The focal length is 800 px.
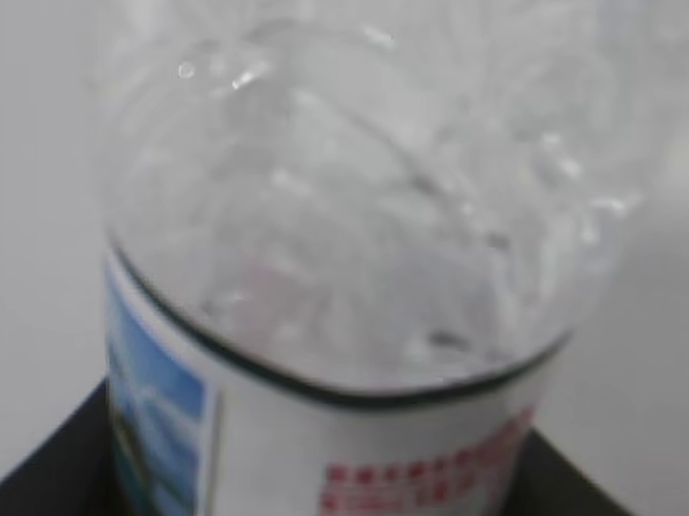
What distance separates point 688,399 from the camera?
19.4cm

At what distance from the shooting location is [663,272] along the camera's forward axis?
7.90 inches

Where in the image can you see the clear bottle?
(385,157)

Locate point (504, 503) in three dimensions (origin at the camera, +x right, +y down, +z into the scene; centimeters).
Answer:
(1.7, 2.7, 9.2)

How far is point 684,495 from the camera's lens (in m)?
0.195

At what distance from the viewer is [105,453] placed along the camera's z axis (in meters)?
0.092

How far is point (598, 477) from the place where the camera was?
21.9 centimetres

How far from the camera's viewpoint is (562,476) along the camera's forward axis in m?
0.093

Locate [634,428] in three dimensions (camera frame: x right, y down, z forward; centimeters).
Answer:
(7.1, 4.1, 20.8)

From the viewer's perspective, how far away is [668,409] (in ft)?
0.652

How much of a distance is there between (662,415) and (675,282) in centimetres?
3.2

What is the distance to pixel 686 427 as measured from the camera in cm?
19.4
